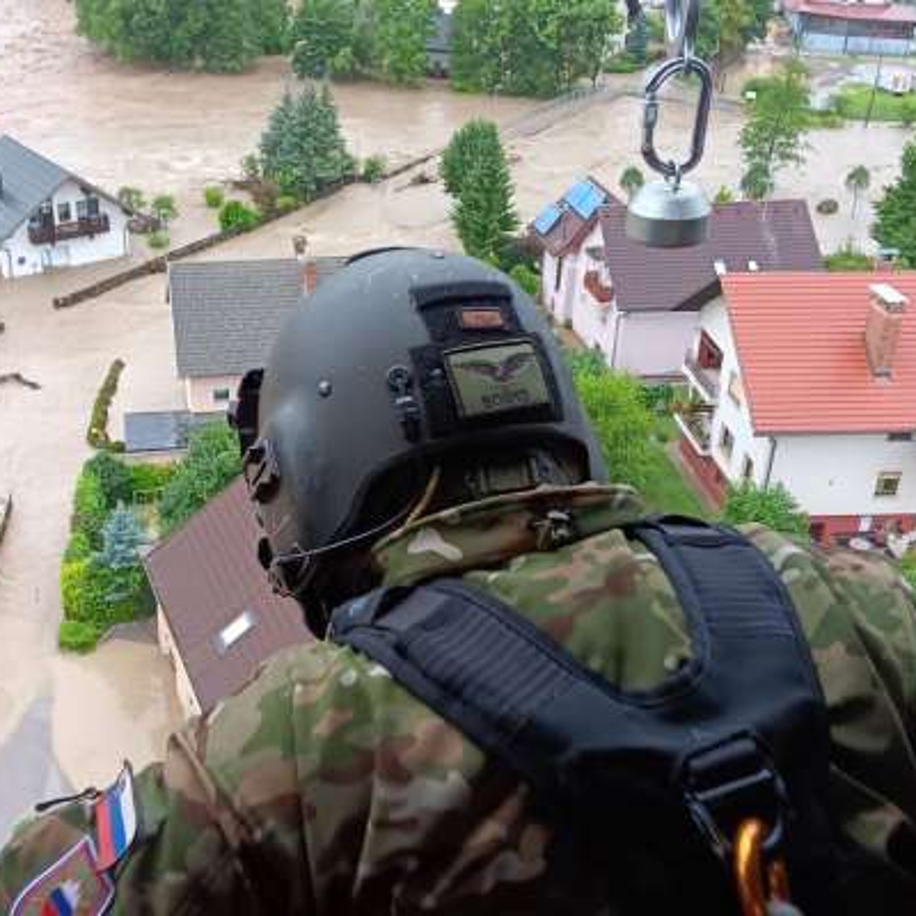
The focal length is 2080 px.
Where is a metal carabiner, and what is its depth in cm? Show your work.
Location: (699, 113)
Endpoints: (667, 8), (669, 179)
Apparent span = √((669 - 667)² + (179 - 8)²) = 171 px
Physical span ≈ 14.3 cm
Depth = focal length · physical span / apparent span = 2080 · 14.3 / 171 = 173.9 cm
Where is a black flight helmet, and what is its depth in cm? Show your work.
Location: (397, 401)
Endpoints: (250, 493), (543, 319)
Apparent span = √((543 - 250)² + (493 - 319)²) = 341 px
Physical span ≈ 23.5 cm
Depth = focal length · physical span / apparent span = 2080 · 23.5 / 341 = 143.3 cm
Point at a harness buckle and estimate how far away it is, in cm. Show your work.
Location: (733, 791)
Endpoints: (715, 743), (768, 850)
Apparent span = √((768 - 715)² + (850 - 743)²) = 119 px
Physical span ≈ 6.7 cm
Depth = focal length · physical span / apparent span = 2080 · 6.7 / 119 = 117.1 cm
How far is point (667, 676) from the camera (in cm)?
119.2
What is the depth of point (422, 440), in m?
1.384
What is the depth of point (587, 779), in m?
1.173
